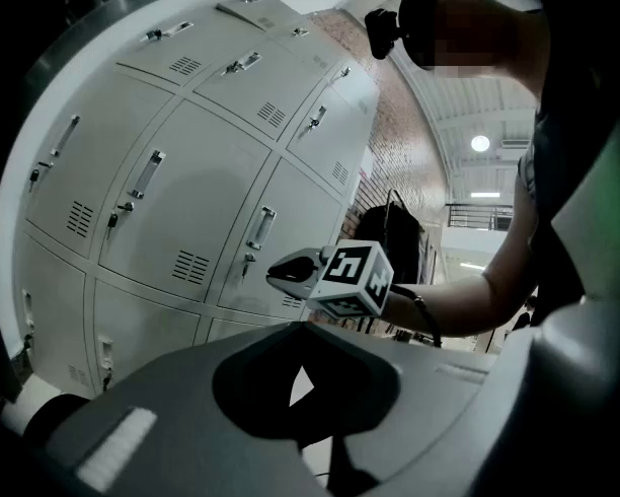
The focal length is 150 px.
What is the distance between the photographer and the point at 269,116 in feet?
1.062

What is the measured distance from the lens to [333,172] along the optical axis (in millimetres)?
465

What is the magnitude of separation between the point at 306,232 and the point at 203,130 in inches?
14.38

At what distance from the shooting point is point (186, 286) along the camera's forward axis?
275mm

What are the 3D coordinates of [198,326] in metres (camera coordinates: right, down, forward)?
(-0.266, 0.184, 0.291)

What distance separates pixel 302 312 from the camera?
1.499 feet

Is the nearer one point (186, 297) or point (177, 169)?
point (177, 169)

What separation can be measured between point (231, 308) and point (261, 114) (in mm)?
502

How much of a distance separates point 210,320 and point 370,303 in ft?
1.183

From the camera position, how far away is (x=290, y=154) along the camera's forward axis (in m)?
0.374

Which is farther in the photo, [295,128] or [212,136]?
[295,128]

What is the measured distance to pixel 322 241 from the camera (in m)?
0.472

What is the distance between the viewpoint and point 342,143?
18.59 inches

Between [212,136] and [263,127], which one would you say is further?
[263,127]

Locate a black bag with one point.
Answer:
[389,231]

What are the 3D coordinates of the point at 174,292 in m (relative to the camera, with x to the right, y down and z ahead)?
(-0.294, 0.095, 0.260)

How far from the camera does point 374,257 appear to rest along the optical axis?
0.493ft

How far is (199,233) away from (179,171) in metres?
0.139
